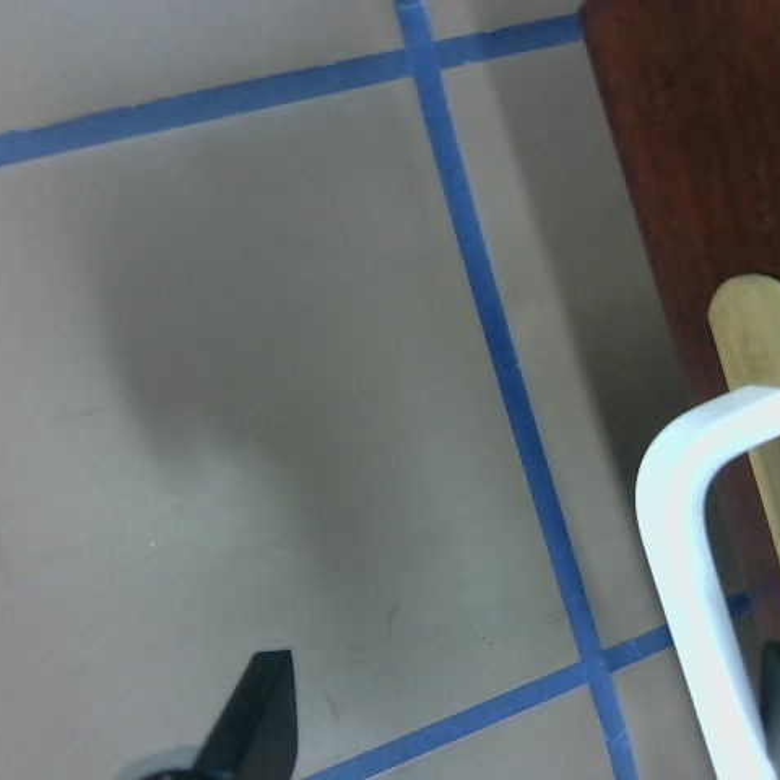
- the white handle located at (684, 538) lateral side: right
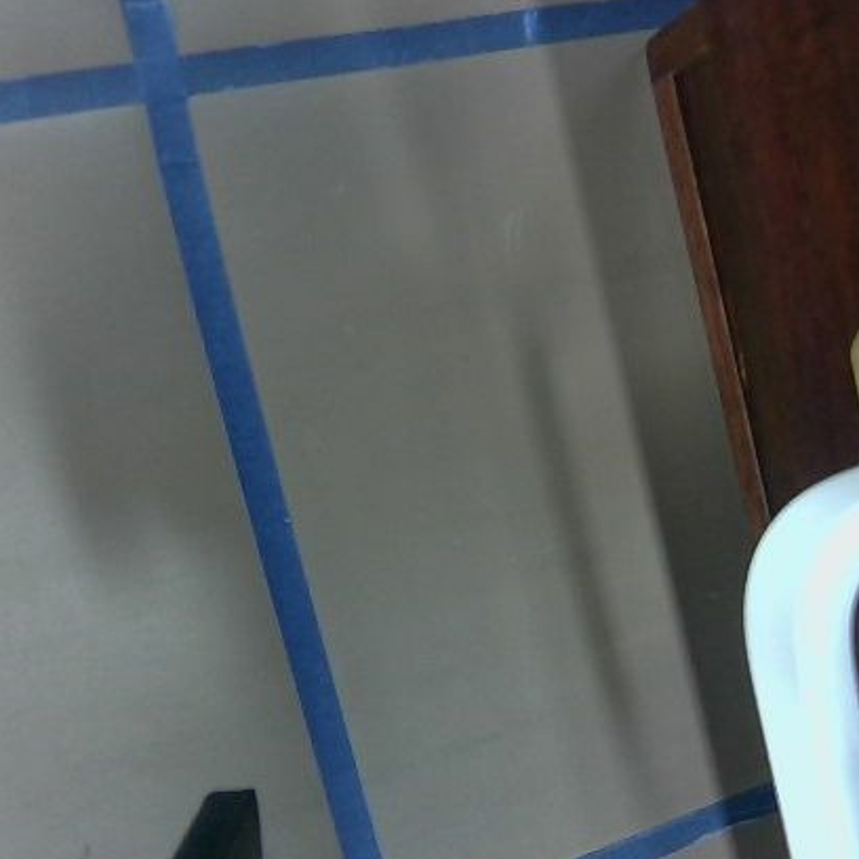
- the handle located at (828, 666) lateral side: right
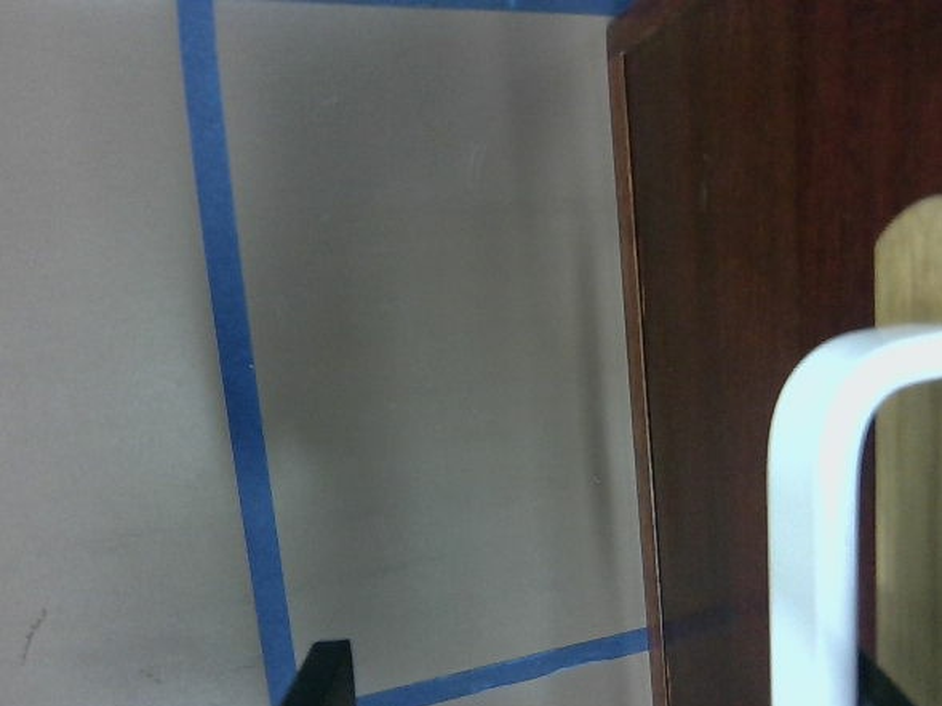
- the handle located at (816, 545) lateral side: right
